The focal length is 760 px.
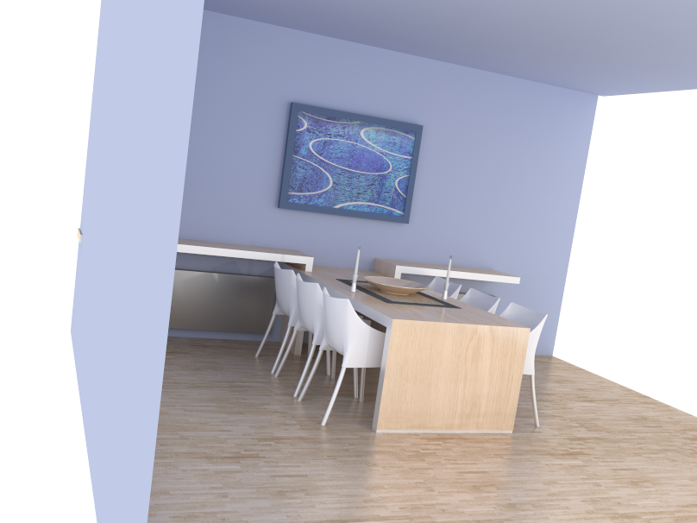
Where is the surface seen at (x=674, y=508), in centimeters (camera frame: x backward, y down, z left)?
(-410, 134, -176)

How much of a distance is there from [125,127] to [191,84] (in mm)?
1560

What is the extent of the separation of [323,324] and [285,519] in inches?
80.8

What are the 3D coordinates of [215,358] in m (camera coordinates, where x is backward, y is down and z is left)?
(-5.96, 0.76, 1.04)

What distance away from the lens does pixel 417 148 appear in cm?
700

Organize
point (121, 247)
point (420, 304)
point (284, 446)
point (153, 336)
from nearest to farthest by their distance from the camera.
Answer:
point (153, 336) → point (121, 247) → point (284, 446) → point (420, 304)

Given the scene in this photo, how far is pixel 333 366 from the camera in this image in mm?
5807

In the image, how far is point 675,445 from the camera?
5.30 meters

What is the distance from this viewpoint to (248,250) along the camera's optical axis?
6180 millimetres

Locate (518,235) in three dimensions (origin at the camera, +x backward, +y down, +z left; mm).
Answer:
(-7625, -261, -1698)

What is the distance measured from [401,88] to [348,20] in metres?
1.23

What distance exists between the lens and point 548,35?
17.8ft

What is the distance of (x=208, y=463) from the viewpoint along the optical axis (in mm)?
3847

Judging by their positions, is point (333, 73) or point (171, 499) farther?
point (333, 73)

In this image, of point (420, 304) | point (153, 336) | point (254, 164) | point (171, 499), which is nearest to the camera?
point (153, 336)

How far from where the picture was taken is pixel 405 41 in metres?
6.36

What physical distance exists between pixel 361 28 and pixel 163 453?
373 cm

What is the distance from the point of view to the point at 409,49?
6690 mm

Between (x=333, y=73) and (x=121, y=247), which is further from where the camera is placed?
(x=333, y=73)

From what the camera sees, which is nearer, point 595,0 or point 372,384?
point 595,0

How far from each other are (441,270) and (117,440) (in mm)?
4525

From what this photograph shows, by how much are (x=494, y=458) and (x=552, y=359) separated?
11.5 feet

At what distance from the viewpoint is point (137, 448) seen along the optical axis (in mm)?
2196
